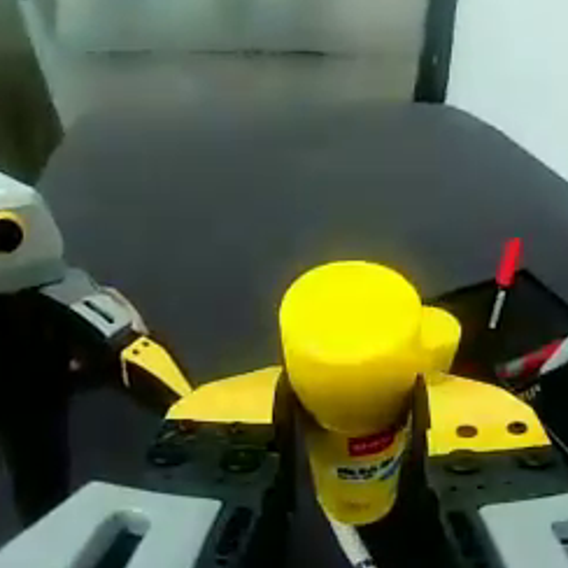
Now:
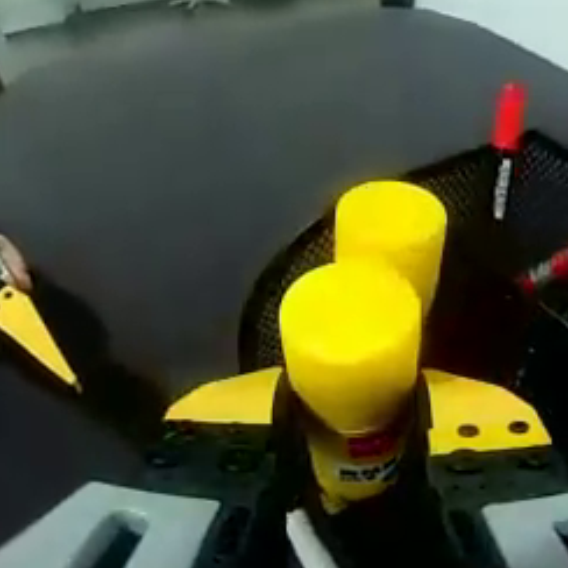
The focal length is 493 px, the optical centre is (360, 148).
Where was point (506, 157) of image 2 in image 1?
[503, 289]
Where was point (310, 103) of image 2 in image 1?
[351, 194]
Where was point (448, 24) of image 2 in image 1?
[475, 129]
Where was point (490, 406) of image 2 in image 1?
on the gripper
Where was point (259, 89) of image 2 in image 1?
[307, 174]
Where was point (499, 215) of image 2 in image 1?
[492, 325]
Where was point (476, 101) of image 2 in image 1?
[489, 208]
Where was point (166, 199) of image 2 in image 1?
[233, 267]
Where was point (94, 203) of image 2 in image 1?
[171, 261]
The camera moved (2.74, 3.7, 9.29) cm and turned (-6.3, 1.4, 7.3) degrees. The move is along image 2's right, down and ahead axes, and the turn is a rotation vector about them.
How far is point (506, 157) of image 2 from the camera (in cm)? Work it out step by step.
Same point in image 1: (503, 289)
Lens distortion: too large to triangulate
Depth by eye ≈ 18.4 cm
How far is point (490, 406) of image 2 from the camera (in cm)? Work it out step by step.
Same point in image 1: it moves with the camera, so can't triangulate
Depth by eye ≈ 8.7 cm
